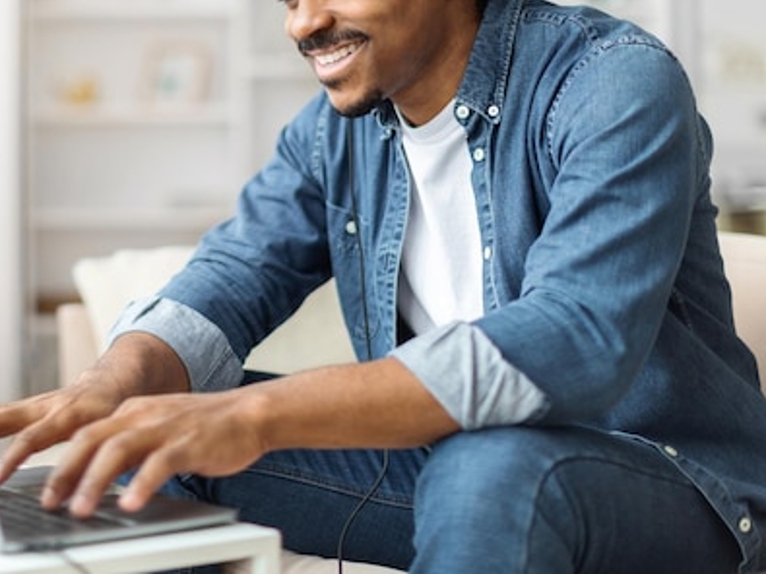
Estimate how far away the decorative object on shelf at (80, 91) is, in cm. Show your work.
Edge pixels: (56, 89), (100, 89)
Real span: about 10.9 cm
Span in the image = 100 - 56 = 44 px
Focal length: about 1630 px
Distance = focal length * real span / span in the image = 1630 * 10.9 / 44 = 403.8 cm
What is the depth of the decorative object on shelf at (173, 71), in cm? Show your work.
Edge pixels: (143, 71), (212, 71)
Real span: about 17.3 cm
Span in the image = 212 - 143 = 69 px
Distance = focal length * real span / span in the image = 1630 * 17.3 / 69 = 408.7 cm
